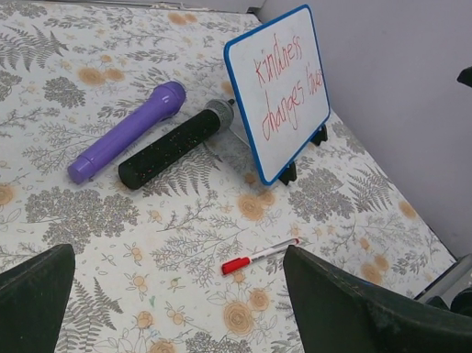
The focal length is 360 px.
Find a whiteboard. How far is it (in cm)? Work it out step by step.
Pixel: (281, 91)
Opposite edges: (262, 24), (294, 178)
Span in pixels = √((294 − 262)² + (178 − 24)²) = 157 px
Actual span ≈ 23.4 cm
Depth = focal length × actual span ÷ span in pixels = 360 × 23.4 ÷ 157 = 53.7 cm
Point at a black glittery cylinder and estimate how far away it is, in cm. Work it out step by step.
Pixel: (176, 147)
Opposite edges: (171, 131), (186, 153)
Span in pixels = √((186 − 171)² + (153 − 131)²) = 27 px
Actual span ≈ 3.8 cm
Depth = focal length × actual span ÷ span in pixels = 360 × 3.8 ÷ 27 = 50.7 cm
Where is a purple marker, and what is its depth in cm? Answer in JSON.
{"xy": [127, 129], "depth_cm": 47.6}
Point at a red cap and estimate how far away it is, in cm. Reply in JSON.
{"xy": [236, 264], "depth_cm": 46.0}
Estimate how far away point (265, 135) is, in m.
0.529
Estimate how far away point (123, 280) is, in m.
0.401
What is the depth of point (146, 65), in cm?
61.5
